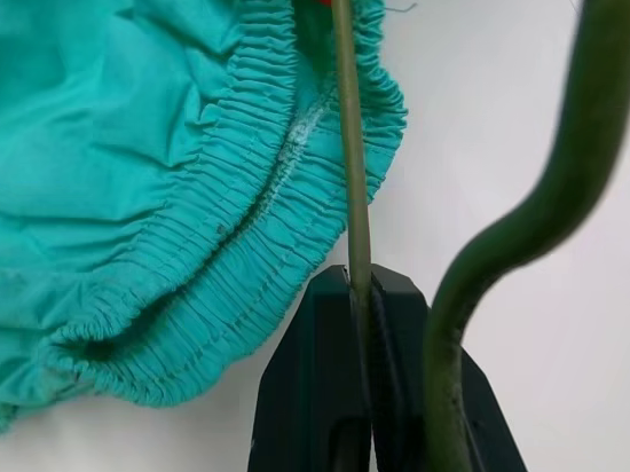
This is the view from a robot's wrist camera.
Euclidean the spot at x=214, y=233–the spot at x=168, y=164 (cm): 2.2
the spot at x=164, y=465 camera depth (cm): 12.1
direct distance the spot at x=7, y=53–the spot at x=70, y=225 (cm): 5.4
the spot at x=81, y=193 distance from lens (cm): 10.4
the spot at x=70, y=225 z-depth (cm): 10.3
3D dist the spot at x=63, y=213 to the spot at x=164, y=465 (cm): 7.2
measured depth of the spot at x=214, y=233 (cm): 10.3
